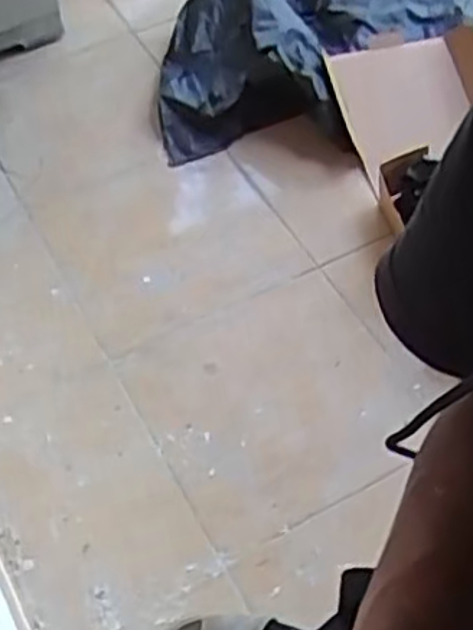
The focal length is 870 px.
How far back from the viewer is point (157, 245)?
160.2cm

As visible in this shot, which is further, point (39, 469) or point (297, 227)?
point (297, 227)

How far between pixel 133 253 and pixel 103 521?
519mm

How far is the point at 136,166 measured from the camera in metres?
1.731

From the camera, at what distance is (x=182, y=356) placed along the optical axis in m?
1.452

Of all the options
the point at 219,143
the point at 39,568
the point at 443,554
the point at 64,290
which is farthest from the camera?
the point at 219,143

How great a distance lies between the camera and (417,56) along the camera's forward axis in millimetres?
1780

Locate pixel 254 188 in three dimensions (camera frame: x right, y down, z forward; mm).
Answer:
(35, -245, 1685)

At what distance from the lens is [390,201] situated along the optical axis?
1580 millimetres

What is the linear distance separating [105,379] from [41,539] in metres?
0.291

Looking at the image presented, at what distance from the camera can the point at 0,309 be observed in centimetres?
152.8

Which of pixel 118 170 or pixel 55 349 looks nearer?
pixel 55 349

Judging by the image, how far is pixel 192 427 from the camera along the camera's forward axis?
1.363 m

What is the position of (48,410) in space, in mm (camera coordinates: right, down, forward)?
(-300, 153, 1414)

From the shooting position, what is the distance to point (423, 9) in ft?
6.087

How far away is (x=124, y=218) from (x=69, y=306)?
21.9 centimetres

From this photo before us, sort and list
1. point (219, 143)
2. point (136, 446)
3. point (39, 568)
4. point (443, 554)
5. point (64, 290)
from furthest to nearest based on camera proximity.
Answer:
point (219, 143) > point (64, 290) > point (136, 446) > point (39, 568) > point (443, 554)

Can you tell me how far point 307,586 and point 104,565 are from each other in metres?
0.286

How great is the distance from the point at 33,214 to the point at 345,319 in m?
0.624

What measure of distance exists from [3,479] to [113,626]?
293 millimetres

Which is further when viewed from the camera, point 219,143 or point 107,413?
point 219,143

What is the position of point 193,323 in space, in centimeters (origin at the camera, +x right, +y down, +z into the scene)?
(-7.1, 1.5, 148.0)

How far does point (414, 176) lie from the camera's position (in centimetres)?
156.9
